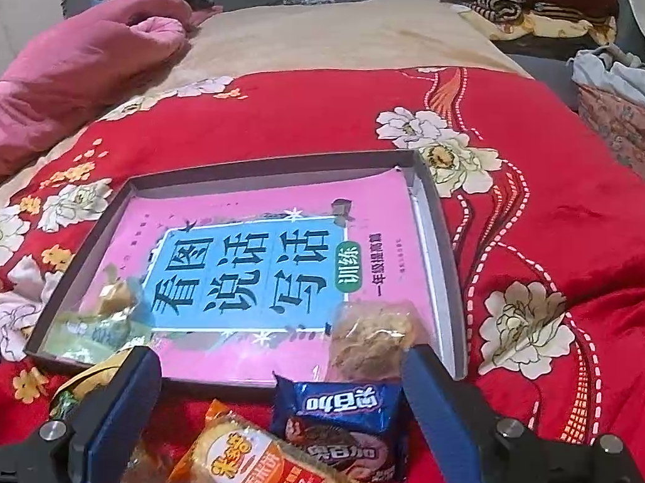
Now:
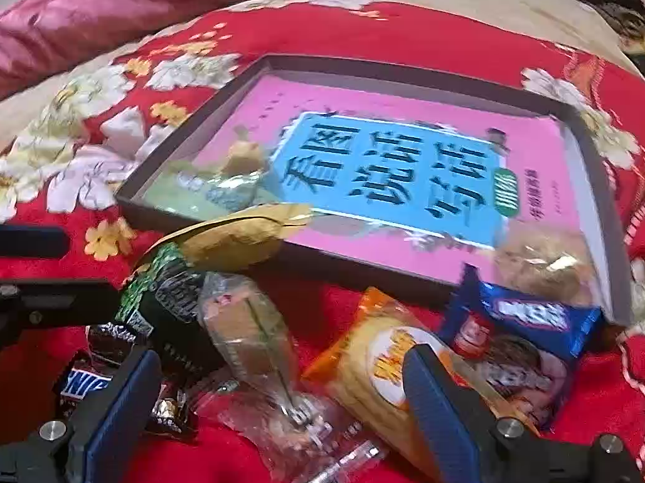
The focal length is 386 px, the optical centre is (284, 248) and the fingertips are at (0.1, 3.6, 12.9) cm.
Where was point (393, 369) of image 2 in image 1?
[229, 466]
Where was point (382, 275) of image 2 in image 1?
[220, 389]
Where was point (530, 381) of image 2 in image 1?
[357, 452]
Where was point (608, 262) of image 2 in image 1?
[450, 312]
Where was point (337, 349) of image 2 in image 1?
[186, 458]
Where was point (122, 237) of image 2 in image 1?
[38, 383]
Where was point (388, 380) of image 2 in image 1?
[224, 476]
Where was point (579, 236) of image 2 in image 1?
[403, 305]
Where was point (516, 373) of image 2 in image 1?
[341, 448]
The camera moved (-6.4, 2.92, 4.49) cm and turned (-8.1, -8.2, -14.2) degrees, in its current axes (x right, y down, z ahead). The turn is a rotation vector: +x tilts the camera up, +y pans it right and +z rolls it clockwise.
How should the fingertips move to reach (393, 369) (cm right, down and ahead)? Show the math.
In image 1: (229, 466)
Lens distortion: too large to triangulate
Depth by eye ≈ 13.3 cm
Right of the camera ≈ 4.0 cm
Down from the camera ≈ 4.5 cm
From the fingertips = (right, down, depth) − fingertips = (4.0, 4.5, 13.3) − (0.1, 3.6, 12.9) = (3.9, 0.9, 0.4) cm
Between the fingers? maybe
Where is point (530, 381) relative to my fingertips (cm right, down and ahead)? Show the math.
In image 1: (357, 452)
Lens distortion: too large to triangulate
Depth by eye ≈ 12.7 cm
Right of the camera ≈ 10.0 cm
Down from the camera ≈ 5.4 cm
From the fingertips = (right, down, depth) − fingertips = (10.0, 5.4, 12.7) − (0.1, 3.6, 12.9) = (9.9, 1.8, -0.2) cm
Between the fingers? no
